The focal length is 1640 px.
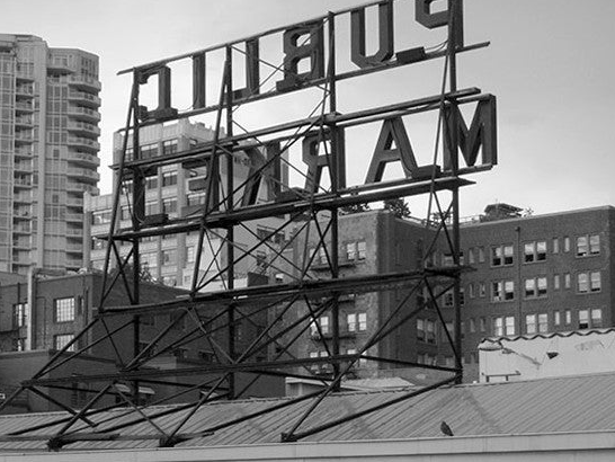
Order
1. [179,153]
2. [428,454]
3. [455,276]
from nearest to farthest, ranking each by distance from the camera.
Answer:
1. [428,454]
2. [455,276]
3. [179,153]

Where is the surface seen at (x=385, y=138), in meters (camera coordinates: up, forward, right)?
(2.94, 51.90, 2.48)

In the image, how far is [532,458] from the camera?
38.4m

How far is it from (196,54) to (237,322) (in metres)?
9.63

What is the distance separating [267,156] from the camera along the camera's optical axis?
2201 inches

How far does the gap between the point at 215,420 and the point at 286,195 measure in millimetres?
7976

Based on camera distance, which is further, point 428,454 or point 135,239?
point 135,239

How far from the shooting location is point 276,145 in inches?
2185

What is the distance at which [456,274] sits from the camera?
48.7 m

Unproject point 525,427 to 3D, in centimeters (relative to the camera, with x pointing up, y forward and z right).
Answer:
(-493, 4134, 547)

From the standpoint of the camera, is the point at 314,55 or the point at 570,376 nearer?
the point at 570,376

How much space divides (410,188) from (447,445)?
1320 cm

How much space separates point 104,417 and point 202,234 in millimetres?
7375

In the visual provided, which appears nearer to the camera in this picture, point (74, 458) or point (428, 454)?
point (428, 454)

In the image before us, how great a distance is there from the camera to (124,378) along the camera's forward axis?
5475 centimetres

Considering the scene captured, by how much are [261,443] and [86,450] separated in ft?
25.1

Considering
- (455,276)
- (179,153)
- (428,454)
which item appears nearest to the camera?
(428,454)

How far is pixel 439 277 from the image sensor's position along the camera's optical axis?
178ft

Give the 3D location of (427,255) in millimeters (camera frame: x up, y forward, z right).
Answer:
(-723, 49128, 3586)

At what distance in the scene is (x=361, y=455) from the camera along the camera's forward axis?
42.1m

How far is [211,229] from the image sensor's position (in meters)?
57.3

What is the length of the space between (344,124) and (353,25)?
10.7ft

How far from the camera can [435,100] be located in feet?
165
